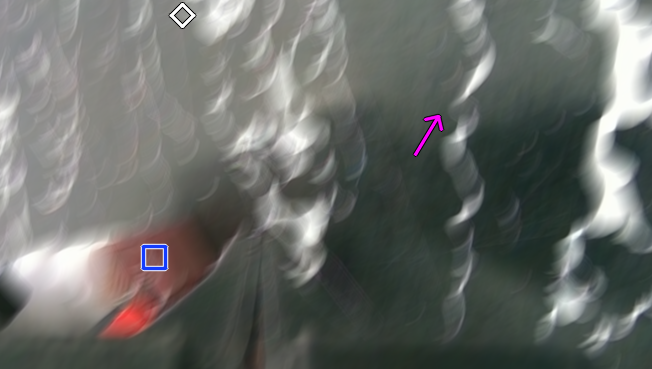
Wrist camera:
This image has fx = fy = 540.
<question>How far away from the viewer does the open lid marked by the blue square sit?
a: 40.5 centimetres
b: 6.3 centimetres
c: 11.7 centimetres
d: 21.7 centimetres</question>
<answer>d</answer>
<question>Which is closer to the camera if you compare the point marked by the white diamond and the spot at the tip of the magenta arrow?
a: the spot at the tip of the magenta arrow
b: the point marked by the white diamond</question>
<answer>a</answer>
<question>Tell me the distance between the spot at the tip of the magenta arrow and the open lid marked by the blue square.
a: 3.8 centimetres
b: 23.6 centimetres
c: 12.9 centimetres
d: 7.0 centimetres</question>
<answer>c</answer>
